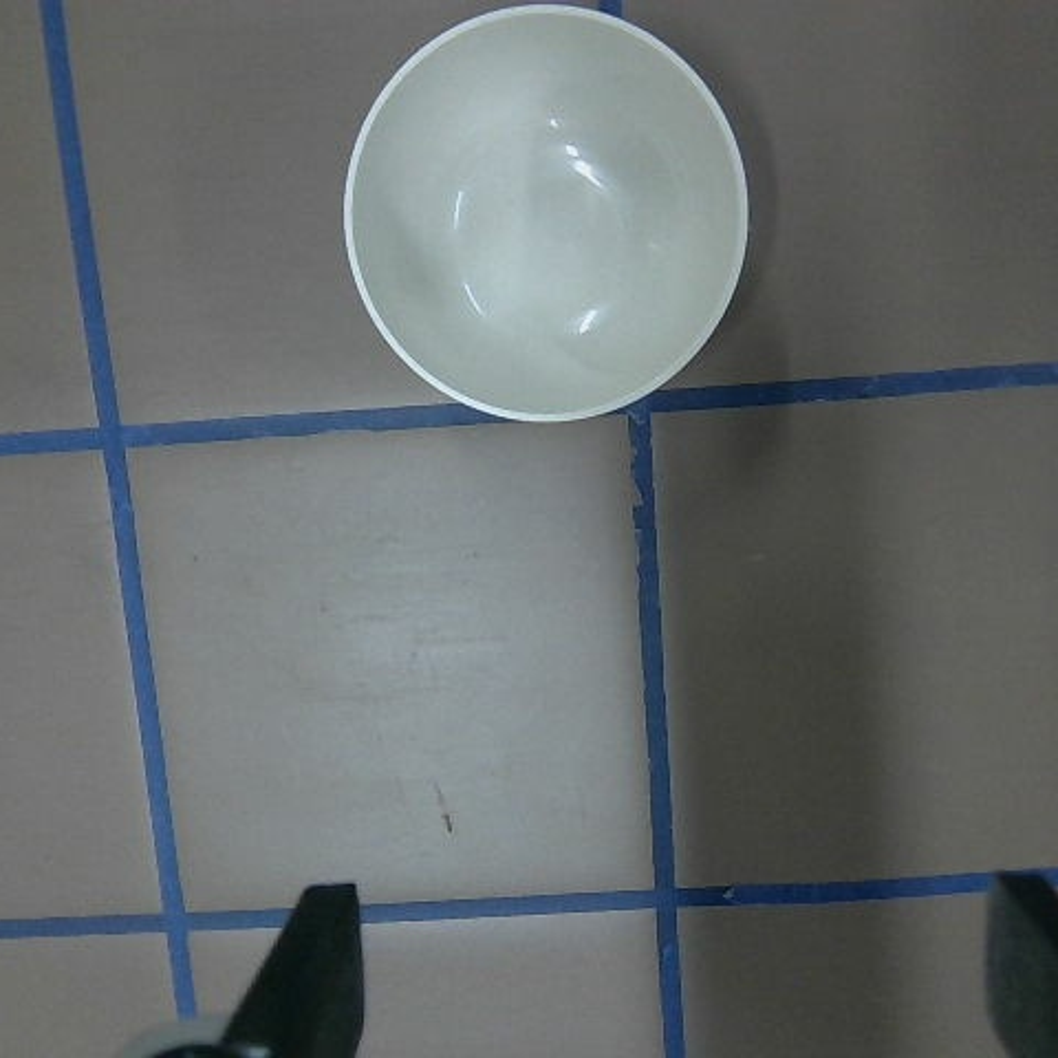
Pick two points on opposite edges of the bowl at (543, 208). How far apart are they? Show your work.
Physical size ≈ 15.1 cm
Edges: (344, 213), (748, 213)
Apparent size = 748 - 344 = 404 px
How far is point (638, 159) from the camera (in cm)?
43.2
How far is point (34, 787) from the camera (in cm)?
49.4
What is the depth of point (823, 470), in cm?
46.2
